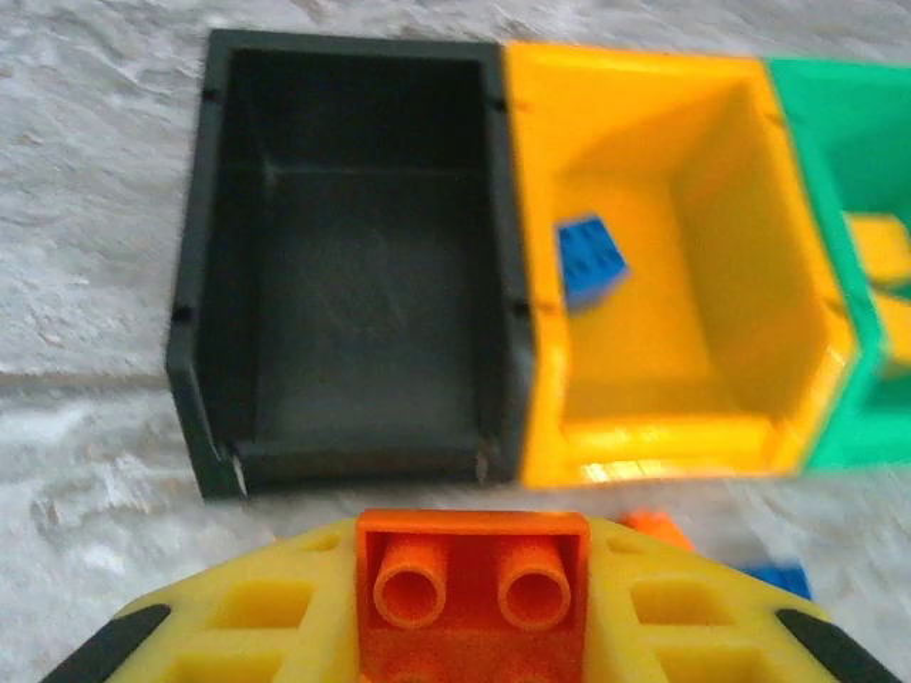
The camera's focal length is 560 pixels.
- width across the black bin at x=349, y=342: 0.12 metres
- the yellow-orange bin at x=706, y=369 camera depth: 0.28 metres
- the black bin at x=349, y=342 len: 0.18 metres
- object length the yellow-orange bin at x=706, y=369: 0.18 metres
